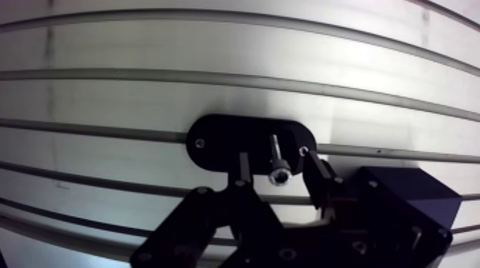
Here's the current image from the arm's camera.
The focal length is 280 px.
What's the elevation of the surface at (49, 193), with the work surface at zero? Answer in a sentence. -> It's 0.0 centimetres up.
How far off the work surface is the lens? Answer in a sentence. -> It's 21.4 centimetres up.
